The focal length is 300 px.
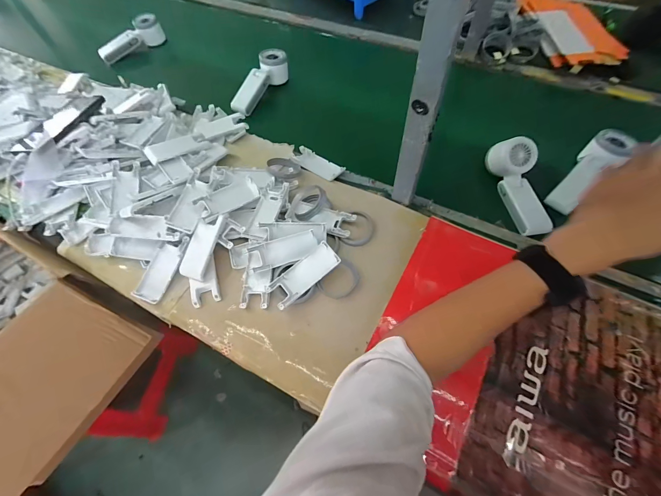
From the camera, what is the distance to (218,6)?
33.61 inches

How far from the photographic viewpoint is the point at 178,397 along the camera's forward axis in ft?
3.253

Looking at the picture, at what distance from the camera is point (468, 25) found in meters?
0.618

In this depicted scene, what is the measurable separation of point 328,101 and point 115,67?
574 millimetres

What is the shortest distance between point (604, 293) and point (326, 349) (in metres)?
0.379

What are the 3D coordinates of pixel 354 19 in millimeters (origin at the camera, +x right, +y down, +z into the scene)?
(64, -594, 777)

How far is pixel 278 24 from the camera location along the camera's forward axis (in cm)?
79.3

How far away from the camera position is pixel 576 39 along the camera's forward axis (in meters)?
0.598

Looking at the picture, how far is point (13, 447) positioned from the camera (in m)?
0.412

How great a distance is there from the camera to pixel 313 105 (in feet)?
2.194

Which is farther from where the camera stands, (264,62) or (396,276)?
(264,62)

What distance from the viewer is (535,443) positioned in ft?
1.089

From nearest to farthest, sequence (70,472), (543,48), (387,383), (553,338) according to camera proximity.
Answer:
(387,383) → (553,338) → (543,48) → (70,472)

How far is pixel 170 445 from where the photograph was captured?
3.146 feet

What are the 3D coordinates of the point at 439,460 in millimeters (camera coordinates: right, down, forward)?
(120, 234, 329)

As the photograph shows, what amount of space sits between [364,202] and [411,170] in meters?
0.095

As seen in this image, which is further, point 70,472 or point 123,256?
point 70,472

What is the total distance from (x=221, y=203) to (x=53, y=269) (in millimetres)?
275

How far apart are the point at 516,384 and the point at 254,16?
1015 mm

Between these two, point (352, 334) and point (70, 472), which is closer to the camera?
point (352, 334)

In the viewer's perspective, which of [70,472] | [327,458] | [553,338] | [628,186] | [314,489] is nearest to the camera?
[314,489]

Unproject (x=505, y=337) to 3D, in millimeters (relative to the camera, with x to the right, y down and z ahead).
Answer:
(225, 115, 384)

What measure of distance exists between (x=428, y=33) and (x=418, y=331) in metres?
0.322
